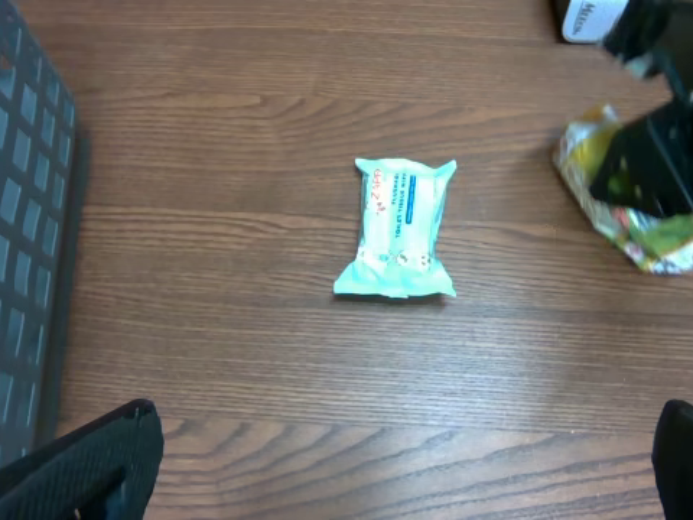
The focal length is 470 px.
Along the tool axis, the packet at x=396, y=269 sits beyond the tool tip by 0.232 metres.
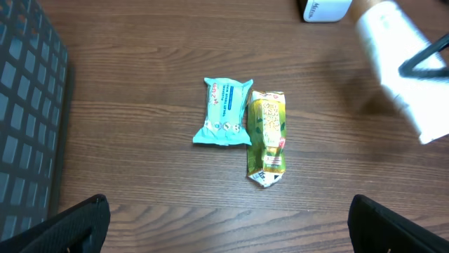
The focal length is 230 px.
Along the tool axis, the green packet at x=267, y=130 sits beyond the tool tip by 0.215 metres.
